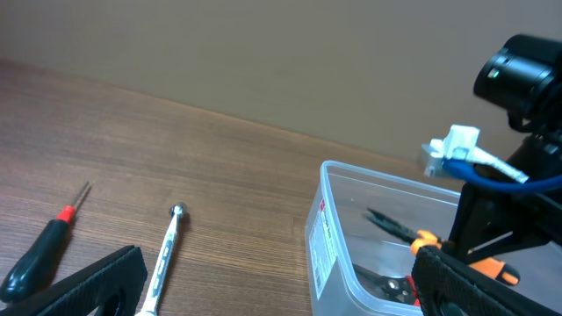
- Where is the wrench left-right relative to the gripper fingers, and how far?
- Roughly 4.5 in to the left.
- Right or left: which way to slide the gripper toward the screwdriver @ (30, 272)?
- I'd say left.
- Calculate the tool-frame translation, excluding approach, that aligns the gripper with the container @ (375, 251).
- You'd move 4.8 in to the right and 7.9 in down.
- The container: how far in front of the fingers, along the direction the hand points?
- 8.3 in in the pointing direction.
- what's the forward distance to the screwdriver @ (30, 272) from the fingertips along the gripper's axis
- Looks like 3.4 in.
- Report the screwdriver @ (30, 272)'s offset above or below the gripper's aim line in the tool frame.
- It's 4.0 in down in the gripper's frame.
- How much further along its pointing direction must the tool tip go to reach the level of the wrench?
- 7.3 in.
